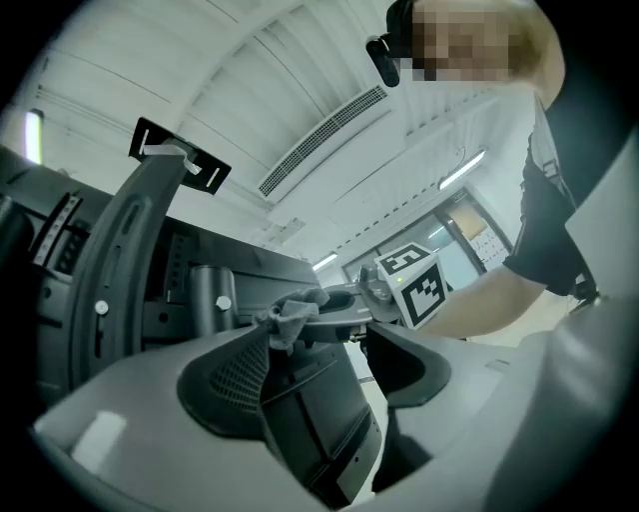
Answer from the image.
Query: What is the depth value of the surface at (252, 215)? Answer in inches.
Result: That's 70.7 inches.
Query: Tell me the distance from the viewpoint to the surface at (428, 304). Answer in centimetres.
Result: Around 13.9 centimetres.
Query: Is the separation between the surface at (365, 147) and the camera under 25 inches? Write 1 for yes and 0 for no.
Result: 0
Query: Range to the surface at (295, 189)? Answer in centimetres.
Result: The surface at (295, 189) sits about 138.6 centimetres away.
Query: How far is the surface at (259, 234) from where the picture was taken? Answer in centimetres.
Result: The surface at (259, 234) sits about 175.1 centimetres away.
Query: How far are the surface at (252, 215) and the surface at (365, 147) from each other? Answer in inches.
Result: 58.9 inches
